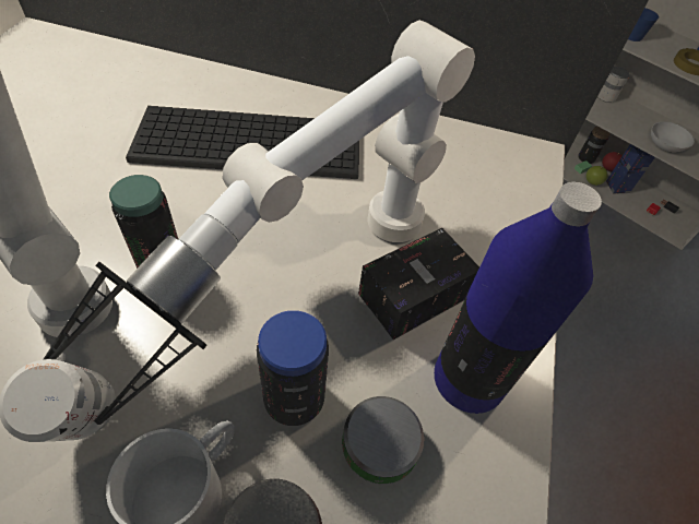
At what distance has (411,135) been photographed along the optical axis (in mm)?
611

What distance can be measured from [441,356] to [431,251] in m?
0.138

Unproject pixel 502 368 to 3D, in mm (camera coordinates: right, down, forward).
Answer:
(149, 104, 503)

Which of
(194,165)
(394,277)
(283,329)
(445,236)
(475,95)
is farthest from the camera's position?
(475,95)

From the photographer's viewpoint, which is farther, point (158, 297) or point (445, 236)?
point (445, 236)

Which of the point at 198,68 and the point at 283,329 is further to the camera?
the point at 198,68

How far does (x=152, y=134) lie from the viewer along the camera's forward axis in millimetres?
819

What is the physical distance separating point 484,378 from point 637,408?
4.117ft

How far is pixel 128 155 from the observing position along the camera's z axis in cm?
79.1

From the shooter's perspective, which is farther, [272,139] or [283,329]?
[272,139]

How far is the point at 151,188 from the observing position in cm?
58.0

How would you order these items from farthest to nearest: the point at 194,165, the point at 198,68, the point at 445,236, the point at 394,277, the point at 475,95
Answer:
the point at 198,68
the point at 475,95
the point at 194,165
the point at 445,236
the point at 394,277

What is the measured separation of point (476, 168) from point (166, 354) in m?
0.555

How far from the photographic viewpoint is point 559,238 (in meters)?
0.389

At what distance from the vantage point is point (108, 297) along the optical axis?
509mm

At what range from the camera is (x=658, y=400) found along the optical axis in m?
1.538

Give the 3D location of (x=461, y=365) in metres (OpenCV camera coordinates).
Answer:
(0.116, 0.107, 0.537)

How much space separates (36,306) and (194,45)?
0.588m

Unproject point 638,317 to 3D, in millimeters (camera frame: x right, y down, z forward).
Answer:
(957, 183, 1714)

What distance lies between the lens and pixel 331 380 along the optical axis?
1.996ft

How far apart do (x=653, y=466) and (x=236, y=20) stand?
1513 millimetres

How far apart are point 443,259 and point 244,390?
0.288 meters

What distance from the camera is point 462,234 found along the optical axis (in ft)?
2.502
